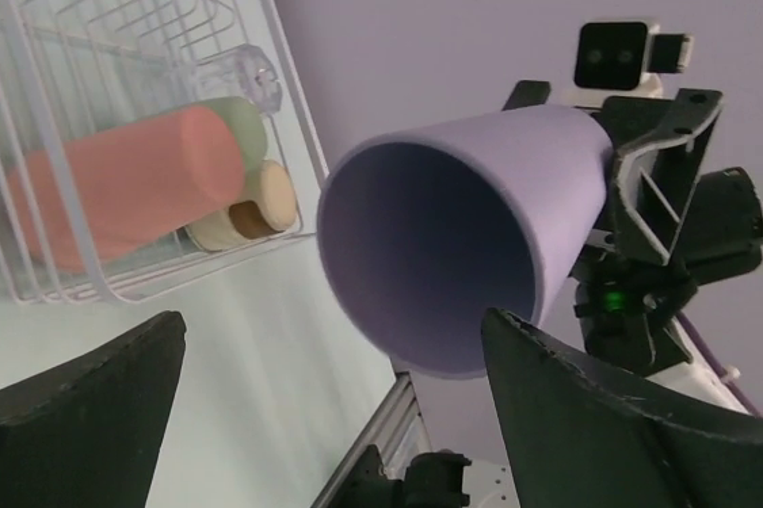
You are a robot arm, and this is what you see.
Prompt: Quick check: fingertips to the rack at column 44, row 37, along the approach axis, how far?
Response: 12.2 inches.

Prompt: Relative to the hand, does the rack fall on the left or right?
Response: Left.

